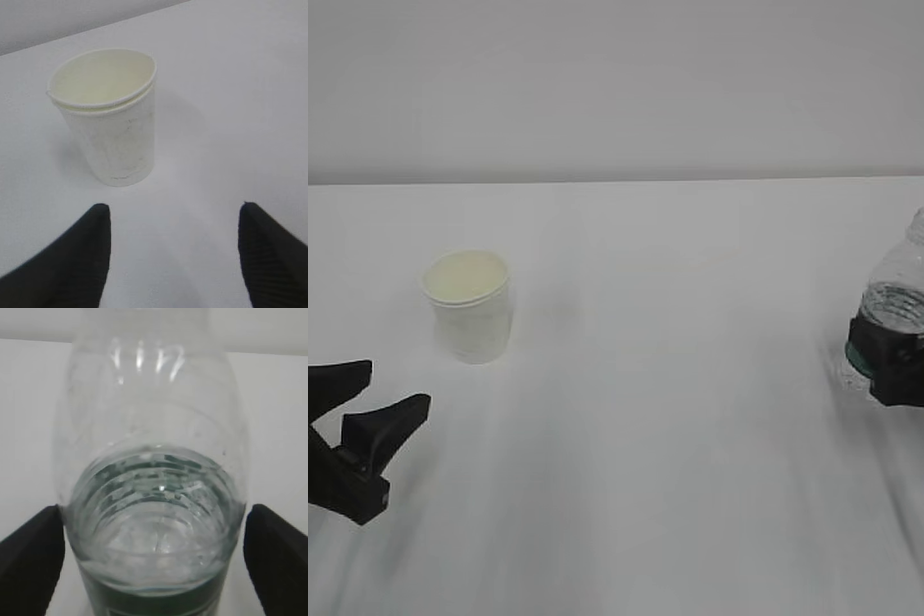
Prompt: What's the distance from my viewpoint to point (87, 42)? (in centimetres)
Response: 44.9 cm

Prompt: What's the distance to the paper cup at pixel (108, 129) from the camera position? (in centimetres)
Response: 20.7 cm

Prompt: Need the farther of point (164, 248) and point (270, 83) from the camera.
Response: point (270, 83)

